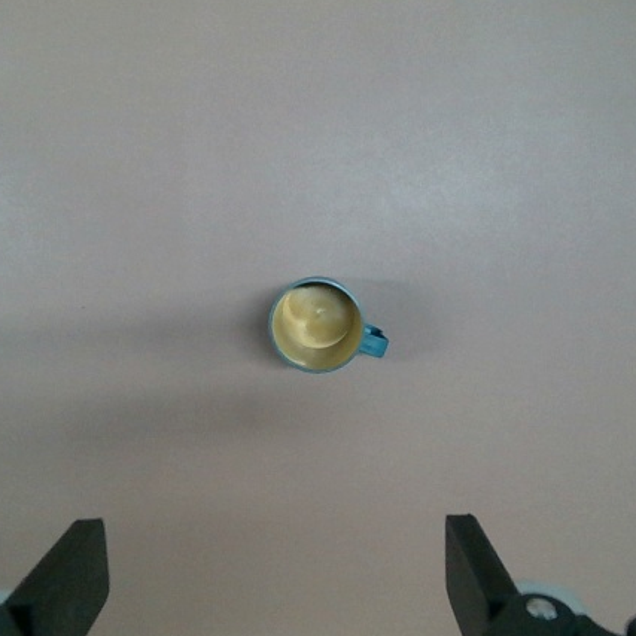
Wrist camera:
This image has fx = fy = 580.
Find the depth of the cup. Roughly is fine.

roughly 595 mm

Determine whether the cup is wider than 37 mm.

yes

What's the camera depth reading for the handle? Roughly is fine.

roughly 567 mm

